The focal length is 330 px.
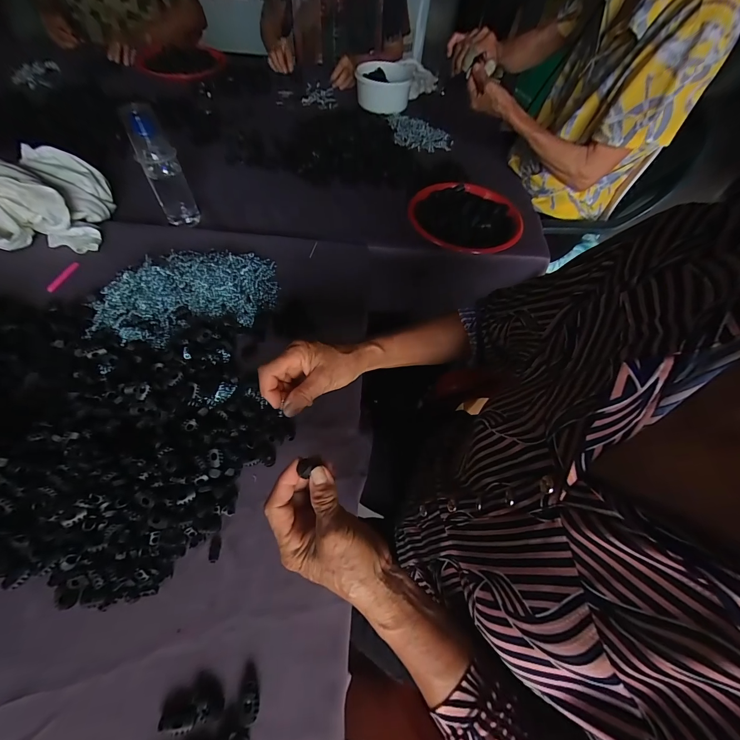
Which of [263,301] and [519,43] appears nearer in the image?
[263,301]

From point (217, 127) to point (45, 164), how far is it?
0.488 m

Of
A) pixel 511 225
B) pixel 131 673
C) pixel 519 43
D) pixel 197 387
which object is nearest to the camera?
pixel 131 673

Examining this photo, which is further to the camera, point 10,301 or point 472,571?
point 10,301

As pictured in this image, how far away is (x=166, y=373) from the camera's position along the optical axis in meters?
0.407

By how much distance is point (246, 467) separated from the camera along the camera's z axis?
0.390m

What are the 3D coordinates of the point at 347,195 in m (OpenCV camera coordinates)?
(-0.054, -0.416, 0.782)

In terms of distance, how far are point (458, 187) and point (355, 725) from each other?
3.386 feet

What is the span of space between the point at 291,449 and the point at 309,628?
181 millimetres

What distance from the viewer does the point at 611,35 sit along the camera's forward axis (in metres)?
0.611

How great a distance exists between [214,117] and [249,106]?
105 mm

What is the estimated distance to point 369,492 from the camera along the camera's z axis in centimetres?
56.9

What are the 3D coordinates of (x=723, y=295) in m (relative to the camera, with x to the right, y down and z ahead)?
(0.178, -0.037, 0.165)

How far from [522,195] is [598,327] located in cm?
69.4

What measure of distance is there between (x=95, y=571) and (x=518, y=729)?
0.379 m

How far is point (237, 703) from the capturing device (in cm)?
28.5

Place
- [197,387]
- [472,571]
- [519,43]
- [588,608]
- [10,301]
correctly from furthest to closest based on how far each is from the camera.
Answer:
[519,43]
[10,301]
[197,387]
[472,571]
[588,608]

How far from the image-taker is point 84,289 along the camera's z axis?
1.780 ft

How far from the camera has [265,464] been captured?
1.297ft

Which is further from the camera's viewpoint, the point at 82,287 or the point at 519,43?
the point at 519,43

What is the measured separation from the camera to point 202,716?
278 mm

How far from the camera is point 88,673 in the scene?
0.291 m

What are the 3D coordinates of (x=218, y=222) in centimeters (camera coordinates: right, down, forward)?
(-31.5, -30.8, 68.5)
